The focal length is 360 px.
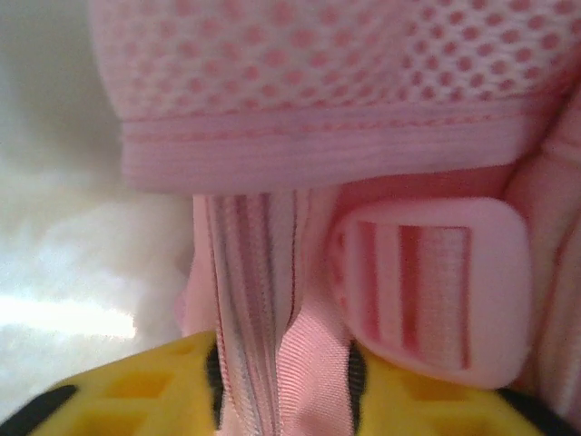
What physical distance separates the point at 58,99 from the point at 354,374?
11.0 cm

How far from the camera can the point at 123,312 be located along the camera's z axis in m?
0.134

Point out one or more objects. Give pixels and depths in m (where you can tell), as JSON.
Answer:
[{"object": "pink plastic buckle", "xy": [436, 282], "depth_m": 0.062}, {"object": "mesh panel", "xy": [318, 64]}]

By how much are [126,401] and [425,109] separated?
0.072m

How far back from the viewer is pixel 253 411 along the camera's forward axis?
8.3 centimetres

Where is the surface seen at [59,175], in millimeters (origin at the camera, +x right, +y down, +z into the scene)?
(-68, -14, 107)

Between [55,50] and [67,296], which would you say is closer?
[55,50]

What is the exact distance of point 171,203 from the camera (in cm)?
12.7

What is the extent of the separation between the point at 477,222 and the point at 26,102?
0.114 meters

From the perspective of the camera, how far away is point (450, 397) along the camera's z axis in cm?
6.2

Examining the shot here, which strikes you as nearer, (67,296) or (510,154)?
(510,154)

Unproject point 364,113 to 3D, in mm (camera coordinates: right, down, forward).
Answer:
(14, -18, 61)

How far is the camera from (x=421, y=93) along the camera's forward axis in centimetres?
6.2

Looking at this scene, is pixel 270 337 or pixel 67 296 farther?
pixel 67 296

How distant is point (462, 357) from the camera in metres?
0.062

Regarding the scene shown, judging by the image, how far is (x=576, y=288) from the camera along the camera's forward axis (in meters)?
0.057

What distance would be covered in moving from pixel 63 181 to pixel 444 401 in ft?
0.377

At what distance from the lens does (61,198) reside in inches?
4.32
